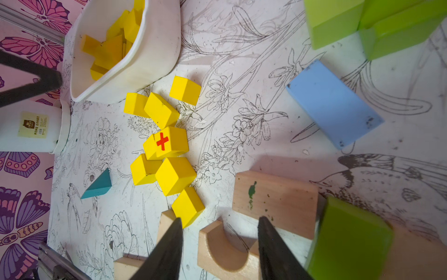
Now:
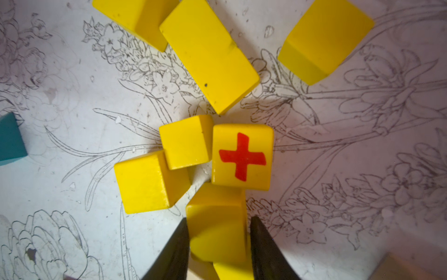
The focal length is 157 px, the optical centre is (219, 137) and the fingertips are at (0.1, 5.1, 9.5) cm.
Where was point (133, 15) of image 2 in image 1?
[133, 109]
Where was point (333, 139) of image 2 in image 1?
[209, 123]
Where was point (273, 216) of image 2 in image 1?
[197, 173]
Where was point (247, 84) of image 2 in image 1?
[168, 115]
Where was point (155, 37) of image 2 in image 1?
[143, 113]
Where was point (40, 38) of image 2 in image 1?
[116, 132]
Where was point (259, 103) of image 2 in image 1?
[181, 121]
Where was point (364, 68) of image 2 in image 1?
[211, 89]
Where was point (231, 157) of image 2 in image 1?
[159, 143]
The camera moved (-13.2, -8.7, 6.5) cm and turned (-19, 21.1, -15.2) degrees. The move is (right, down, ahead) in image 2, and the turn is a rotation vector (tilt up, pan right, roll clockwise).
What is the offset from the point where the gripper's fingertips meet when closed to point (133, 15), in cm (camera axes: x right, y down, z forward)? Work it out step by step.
Match in image 1: (133, 109)
Lens distortion: small
Without the rotation = (133, 109) rotated by (19, -21.1, 15.2) degrees = (30, -23)
Disparity in x = 30 − 133 = -103 px
Pixels from centre = 30 − 219 = -189 px
Depth = (focal length × move right − pixels from centre × move ahead) ÷ disparity = (157 × (-13.2) − (-189) × 6.5) ÷ (-103) = (-2072.4 − (-1228.5)) ÷ (-103) = -843.9 ÷ (-103) = 8.2 cm
Right of the camera ≈ -4.4 cm
Down from the camera ≈ -5.9 cm
Offset = (right, down, depth) − fingertips = (-4.4, -5.9, 8.2) − (0.1, 5.1, 9.5) = (-4.5, -11.0, -1.3) cm
Would the fingertips close on that exact spot? no
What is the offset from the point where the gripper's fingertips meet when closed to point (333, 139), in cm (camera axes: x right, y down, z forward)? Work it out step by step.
Match in image 1: (209, 123)
Lens distortion: small
Without the rotation = (209, 123) rotated by (19, -21.1, 15.2) degrees = (156, 51)
Disparity in x = 156 − 333 = -177 px
Pixels from centre = 156 − 219 = -63 px
Depth = (focal length × move right − pixels from centre × move ahead) ÷ disparity = (157 × (-13.2) − (-63) × 6.5) ÷ (-177) = (-2072.4 − (-409.5)) ÷ (-177) = -1662.9 ÷ (-177) = 9.4 cm
Right of the camera = (x − centre x) × depth ÷ focal length = (333 − 219) × 9.4 ÷ 157 = 6.8 cm
Down from the camera = (y − centre y) × depth ÷ focal length = (139 − 137) × 9.4 ÷ 157 = 0.1 cm
Offset = (right, down, depth) − fingertips = (6.8, 0.1, 9.4) − (0.1, 5.1, 9.5) = (6.7, -5.0, -0.1) cm
Would the fingertips close on that exact spot? no
